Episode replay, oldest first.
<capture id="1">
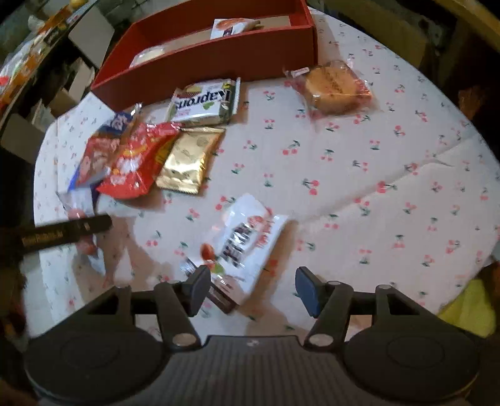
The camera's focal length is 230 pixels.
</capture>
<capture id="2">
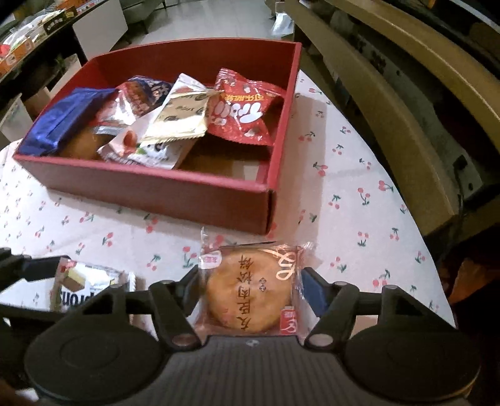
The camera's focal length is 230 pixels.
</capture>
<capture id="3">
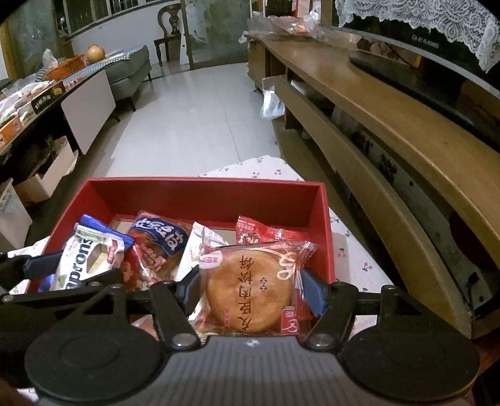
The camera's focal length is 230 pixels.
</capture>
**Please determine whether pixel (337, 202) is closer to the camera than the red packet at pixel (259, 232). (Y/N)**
N

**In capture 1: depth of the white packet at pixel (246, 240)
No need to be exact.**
184 millimeters

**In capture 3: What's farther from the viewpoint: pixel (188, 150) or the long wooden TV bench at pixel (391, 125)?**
pixel (188, 150)

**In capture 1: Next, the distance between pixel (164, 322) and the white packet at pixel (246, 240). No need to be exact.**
124 millimeters

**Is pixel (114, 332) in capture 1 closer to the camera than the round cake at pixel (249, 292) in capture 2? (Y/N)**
Y

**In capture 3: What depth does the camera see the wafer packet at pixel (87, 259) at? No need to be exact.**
151 millimeters

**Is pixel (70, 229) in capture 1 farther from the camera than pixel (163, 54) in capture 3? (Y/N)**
N

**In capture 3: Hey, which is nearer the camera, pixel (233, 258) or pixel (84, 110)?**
pixel (233, 258)

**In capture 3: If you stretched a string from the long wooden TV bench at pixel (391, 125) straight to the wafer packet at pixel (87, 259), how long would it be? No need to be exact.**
308 millimeters

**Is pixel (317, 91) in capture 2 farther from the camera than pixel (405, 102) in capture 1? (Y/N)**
Y

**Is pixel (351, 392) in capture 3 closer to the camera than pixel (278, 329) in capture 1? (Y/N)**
Y

